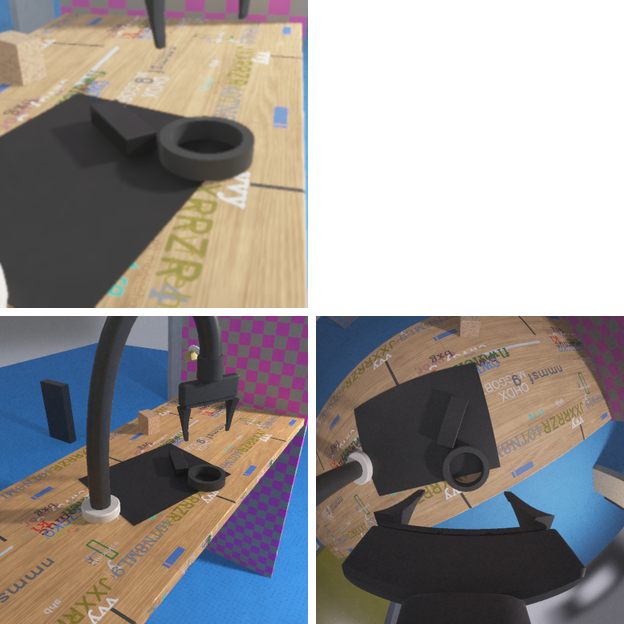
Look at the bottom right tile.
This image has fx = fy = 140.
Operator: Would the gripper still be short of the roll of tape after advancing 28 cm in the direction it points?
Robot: no
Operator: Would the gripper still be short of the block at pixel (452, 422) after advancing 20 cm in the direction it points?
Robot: no
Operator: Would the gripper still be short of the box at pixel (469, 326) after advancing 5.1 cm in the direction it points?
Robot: yes
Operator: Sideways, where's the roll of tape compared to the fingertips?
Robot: right by 0.9 cm
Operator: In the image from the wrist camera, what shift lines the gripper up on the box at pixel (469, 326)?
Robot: right by 0.9 cm / up by 32.9 cm
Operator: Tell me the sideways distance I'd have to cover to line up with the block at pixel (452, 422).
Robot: left by 2.5 cm
